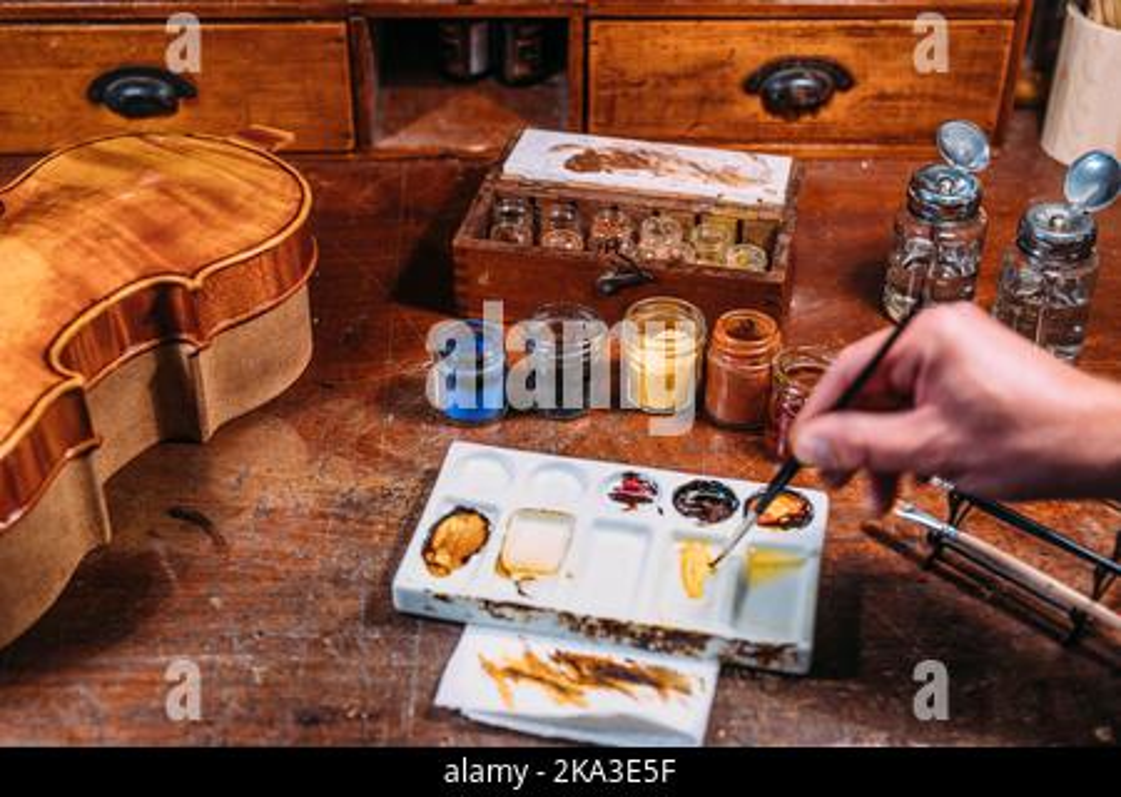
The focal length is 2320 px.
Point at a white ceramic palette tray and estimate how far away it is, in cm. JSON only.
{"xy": [609, 559], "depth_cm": 107.9}
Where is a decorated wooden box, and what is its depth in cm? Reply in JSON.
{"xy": [629, 227], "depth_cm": 124.6}
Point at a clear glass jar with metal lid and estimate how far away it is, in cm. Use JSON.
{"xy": [940, 227], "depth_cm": 122.4}
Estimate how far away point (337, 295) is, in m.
1.265
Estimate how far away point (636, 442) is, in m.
1.159
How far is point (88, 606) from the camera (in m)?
1.069
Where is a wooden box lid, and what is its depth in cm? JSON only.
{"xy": [651, 170], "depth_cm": 126.5}
